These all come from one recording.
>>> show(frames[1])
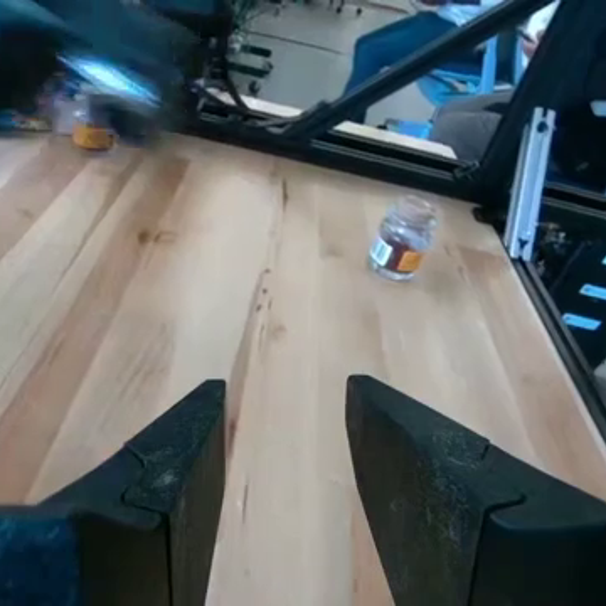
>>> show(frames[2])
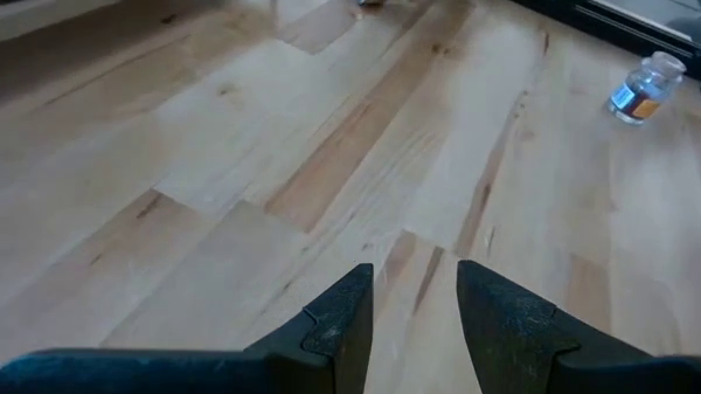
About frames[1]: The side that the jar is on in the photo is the right.
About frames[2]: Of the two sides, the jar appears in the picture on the right.
